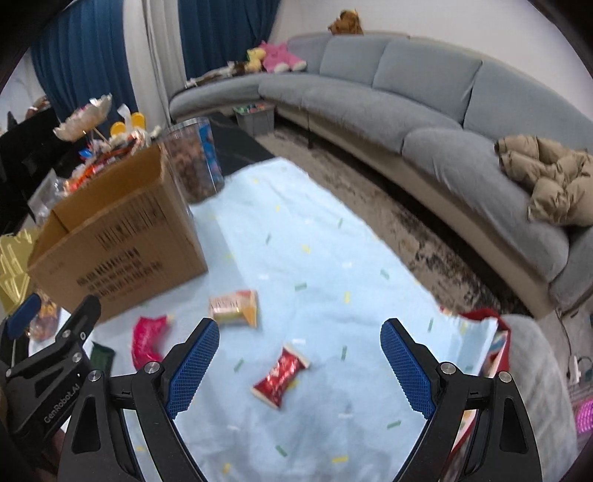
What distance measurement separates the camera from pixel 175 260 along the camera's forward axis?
244mm

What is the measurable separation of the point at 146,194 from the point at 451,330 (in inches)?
14.17

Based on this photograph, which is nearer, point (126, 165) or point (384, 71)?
point (126, 165)

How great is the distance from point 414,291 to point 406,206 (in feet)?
2.732

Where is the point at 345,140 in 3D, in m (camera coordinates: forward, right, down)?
(1.001, 0.221, -0.560)

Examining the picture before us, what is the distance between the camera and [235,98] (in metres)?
1.461

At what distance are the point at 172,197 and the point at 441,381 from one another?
24.7cm

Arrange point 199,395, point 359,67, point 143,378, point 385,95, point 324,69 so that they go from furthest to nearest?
point 324,69 > point 359,67 > point 385,95 > point 199,395 > point 143,378

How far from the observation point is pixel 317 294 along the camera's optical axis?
0.265 metres

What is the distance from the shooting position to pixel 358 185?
1071 millimetres

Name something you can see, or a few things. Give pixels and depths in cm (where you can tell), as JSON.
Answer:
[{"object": "beige-orange snack packet", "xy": [235, 307], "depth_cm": 22.9}, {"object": "clear canister", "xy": [195, 163]}, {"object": "red wrapped snack", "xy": [281, 376], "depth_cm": 19.3}, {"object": "pink-red packet", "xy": [148, 341], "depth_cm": 20.3}, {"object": "red bag", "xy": [496, 346]}, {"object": "grey sofa", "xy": [408, 111], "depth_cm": 74.9}]

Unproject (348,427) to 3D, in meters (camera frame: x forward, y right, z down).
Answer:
(0.169, 0.046, 0.164)

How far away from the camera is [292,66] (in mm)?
1593

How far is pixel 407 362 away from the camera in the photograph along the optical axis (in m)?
0.078

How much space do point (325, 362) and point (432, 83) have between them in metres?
1.469

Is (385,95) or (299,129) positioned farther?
(299,129)

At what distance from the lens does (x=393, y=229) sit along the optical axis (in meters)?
0.880

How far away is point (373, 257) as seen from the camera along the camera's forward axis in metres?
0.293
